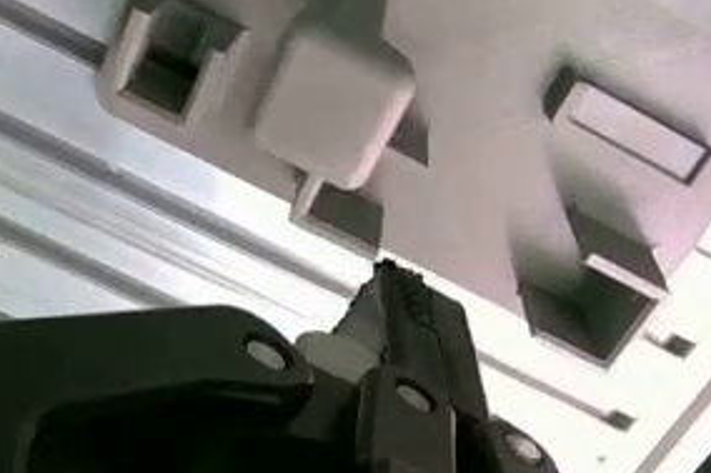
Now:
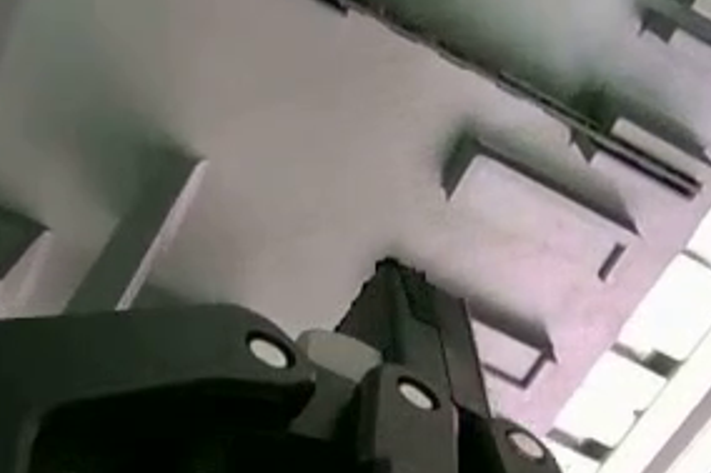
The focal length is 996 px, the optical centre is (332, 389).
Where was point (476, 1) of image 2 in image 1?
out of view
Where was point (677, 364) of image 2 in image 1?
out of view
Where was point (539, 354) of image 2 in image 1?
[704, 152]
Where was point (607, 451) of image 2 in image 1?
out of view
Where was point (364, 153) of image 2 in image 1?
out of view
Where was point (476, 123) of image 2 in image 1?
out of view
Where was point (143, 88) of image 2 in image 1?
out of view
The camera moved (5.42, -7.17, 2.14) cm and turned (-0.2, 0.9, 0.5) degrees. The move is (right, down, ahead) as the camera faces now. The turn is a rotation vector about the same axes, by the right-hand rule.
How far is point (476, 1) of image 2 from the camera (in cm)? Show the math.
Same point in image 1: out of view, so can't triangulate
Depth by eye: about 27.0 cm
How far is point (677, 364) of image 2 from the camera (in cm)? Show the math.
Same point in image 1: out of view, so can't triangulate
Depth by eye: about 33.6 cm
